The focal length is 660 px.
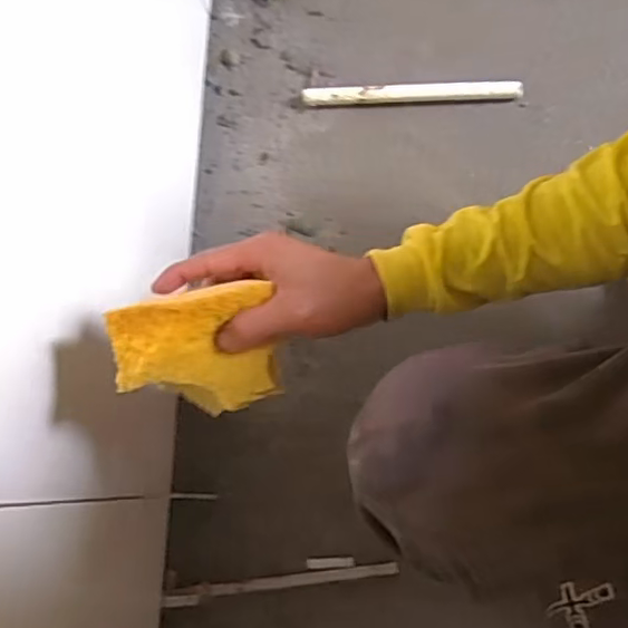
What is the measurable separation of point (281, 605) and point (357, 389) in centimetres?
23.4

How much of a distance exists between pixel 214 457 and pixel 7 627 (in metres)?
0.26

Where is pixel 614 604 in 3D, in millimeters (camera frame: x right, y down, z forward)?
(176, 169, 367)

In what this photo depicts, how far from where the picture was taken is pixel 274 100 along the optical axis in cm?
85.1

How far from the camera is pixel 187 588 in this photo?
713 millimetres

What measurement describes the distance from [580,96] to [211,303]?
0.60 m

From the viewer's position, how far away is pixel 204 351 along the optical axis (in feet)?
1.47

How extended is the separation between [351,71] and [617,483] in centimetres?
65.0

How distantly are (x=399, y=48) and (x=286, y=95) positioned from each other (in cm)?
16.3

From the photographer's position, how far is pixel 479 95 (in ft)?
2.66

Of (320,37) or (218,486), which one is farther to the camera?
(320,37)

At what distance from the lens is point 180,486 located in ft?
2.40

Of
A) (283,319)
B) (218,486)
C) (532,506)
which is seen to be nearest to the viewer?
(532,506)

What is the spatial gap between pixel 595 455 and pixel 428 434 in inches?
4.00

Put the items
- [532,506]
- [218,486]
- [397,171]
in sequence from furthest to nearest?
[397,171] > [218,486] > [532,506]

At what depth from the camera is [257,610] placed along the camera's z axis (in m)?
0.69

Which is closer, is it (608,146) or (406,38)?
(608,146)

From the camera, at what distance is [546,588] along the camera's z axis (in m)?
0.37

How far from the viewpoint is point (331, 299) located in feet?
1.45

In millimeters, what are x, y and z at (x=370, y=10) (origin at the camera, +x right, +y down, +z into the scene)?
(80, -408, 870)

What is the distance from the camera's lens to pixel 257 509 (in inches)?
28.77

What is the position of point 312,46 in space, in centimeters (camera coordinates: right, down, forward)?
(0.3, -35.1, 85.9)

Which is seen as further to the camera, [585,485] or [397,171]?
[397,171]
